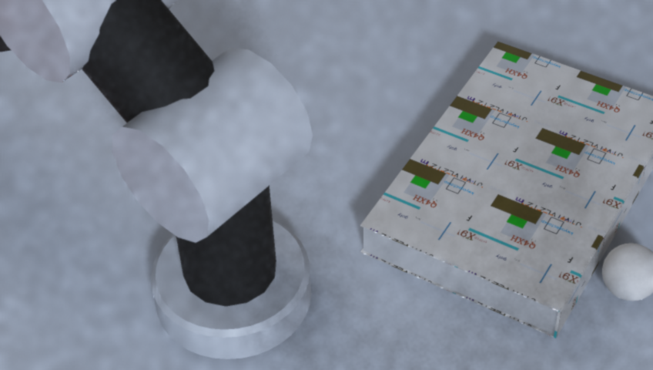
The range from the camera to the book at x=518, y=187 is 39 inches.
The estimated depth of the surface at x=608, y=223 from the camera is 37 inches.
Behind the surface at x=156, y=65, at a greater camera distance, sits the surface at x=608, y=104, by 9 inches.
